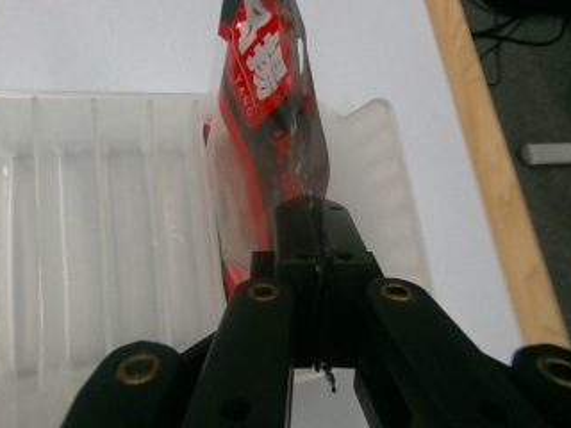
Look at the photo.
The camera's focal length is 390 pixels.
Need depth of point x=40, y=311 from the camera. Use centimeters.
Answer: 20.4 cm
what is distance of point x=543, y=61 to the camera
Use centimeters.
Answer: 143.4 cm
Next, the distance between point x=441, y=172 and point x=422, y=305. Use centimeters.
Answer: 27.6 cm
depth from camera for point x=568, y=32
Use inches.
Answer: 59.9 in
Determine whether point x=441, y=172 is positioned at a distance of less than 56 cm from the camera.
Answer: yes
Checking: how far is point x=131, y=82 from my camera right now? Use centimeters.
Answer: 25.1 cm
